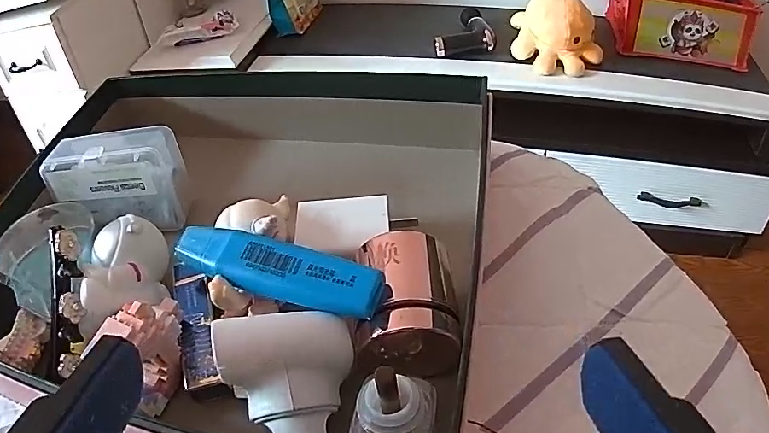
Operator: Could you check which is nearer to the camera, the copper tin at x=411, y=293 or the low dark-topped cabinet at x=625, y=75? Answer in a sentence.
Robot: Of the copper tin at x=411, y=293 and the low dark-topped cabinet at x=625, y=75, the one in front from the camera's view is the copper tin.
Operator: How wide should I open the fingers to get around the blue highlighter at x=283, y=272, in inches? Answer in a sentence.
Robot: A gripper closing on the blue highlighter at x=283, y=272 needs an opening of about 1.0 in.
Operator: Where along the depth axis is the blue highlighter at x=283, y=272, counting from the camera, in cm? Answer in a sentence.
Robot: In this image, the depth of the blue highlighter at x=283, y=272 is roughly 21.5 cm.
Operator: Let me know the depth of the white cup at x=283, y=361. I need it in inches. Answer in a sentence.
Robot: The white cup at x=283, y=361 appears at a camera distance of 7.6 in.
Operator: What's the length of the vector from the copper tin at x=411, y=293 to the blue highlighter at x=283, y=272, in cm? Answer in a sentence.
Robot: Measured point to point, the copper tin at x=411, y=293 and the blue highlighter at x=283, y=272 are 5.3 cm apart.
